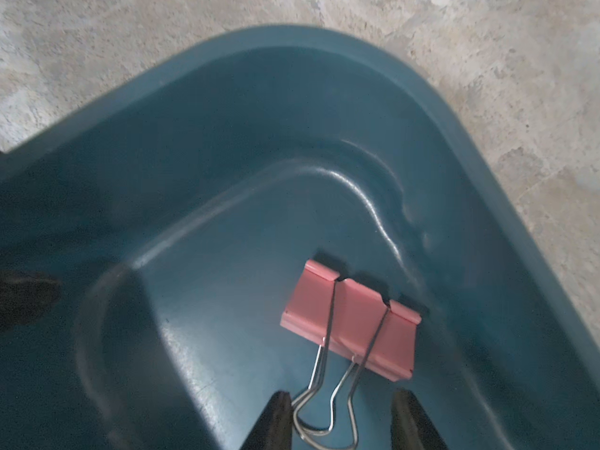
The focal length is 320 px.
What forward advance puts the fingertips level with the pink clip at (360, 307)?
3.8 cm.
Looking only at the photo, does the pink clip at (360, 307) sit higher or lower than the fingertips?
Higher.
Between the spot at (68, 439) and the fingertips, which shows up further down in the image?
The spot at (68, 439).
